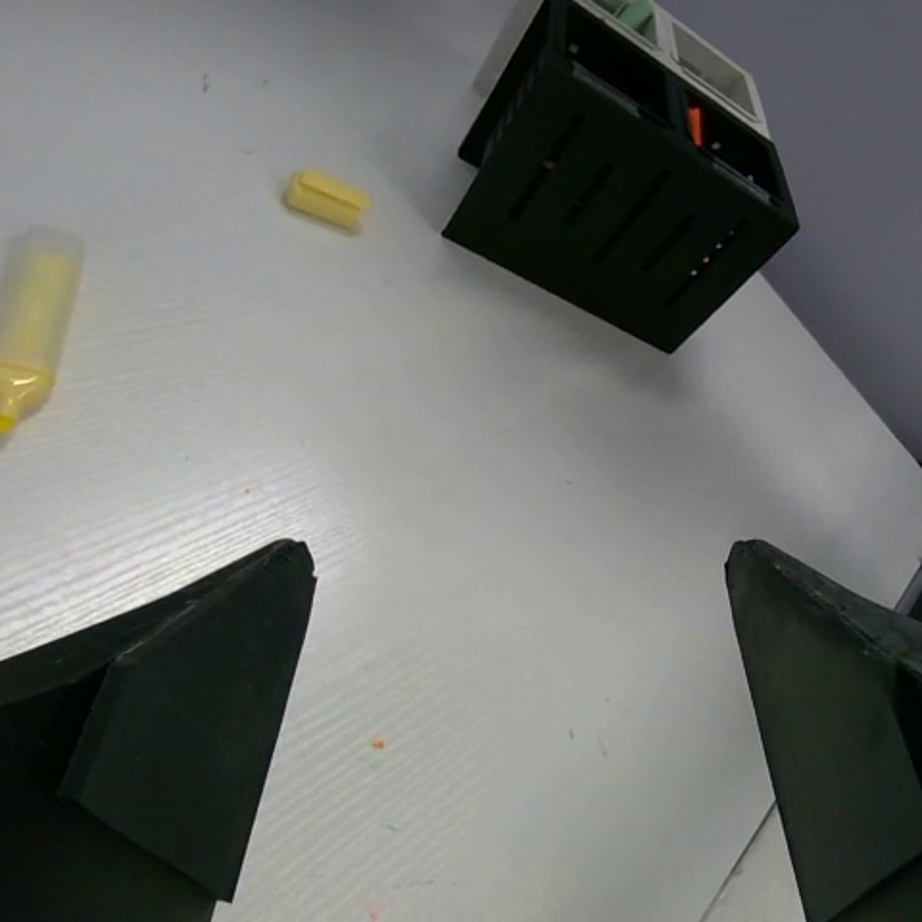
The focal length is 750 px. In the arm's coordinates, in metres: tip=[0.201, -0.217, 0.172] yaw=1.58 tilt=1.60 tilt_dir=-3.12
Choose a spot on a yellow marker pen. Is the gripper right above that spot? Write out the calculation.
Yellow marker pen: pixel (24, 354)
Going straight down, the gripper lands at: (284, 786)
Offset right in the image ≈ -0.132 m
Offset up in the image ≈ 0.128 m
Image right, in the arm's axes = (cos(yaw), sin(yaw)) = (cos(1.58), sin(1.58)) = (-0.009, 1.000)
Image up, in the arm's axes = (-sin(yaw), cos(yaw)) = (-1.000, -0.009)
Move = offset right × image right + offset up × image up = -0.132 × (-0.009, 1.000) + 0.128 × (-1.000, -0.009) = (-0.127, -0.133) m
New position = tip + move = (0.201, -0.217) + (-0.127, -0.133) = (0.074, -0.350) m
Distance to move = √((-0.127)² + (-0.133)²) = 0.184 m
Lined up (within 0.02 m)? 0.184 ≥ 0.02, so no
